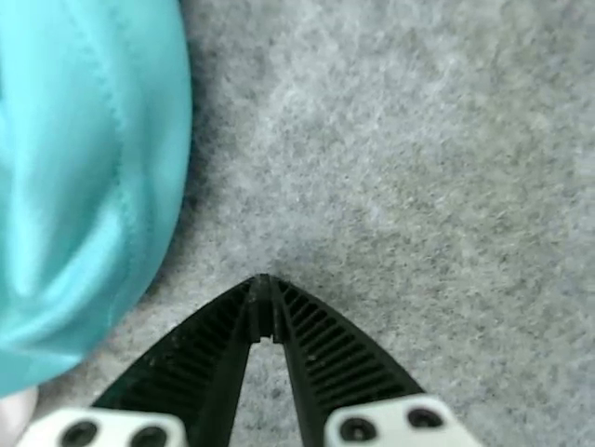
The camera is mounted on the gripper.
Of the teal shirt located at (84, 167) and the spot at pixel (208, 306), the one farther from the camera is the spot at pixel (208, 306).
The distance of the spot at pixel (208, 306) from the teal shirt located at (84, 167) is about 2 inches.
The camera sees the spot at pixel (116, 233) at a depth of 3 inches.
